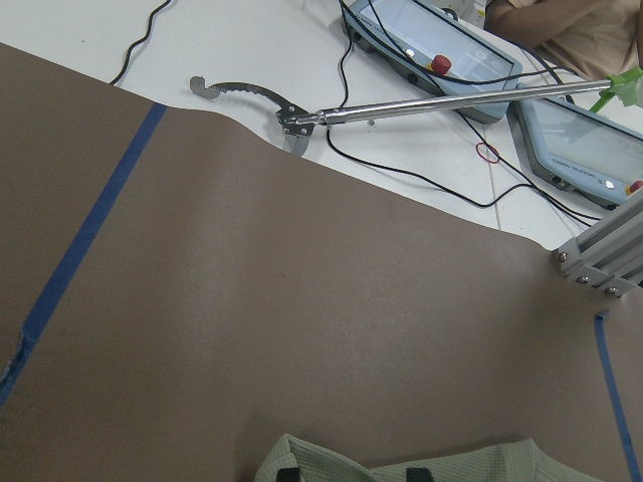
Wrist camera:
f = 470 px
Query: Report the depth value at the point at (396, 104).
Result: 60.6 cm
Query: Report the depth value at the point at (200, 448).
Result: 23.3 cm
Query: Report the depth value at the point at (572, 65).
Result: 117.0 cm
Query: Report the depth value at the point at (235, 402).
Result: 25.3 cm
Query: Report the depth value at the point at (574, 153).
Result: 74.2 cm
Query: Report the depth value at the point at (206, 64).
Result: 57.3 cm
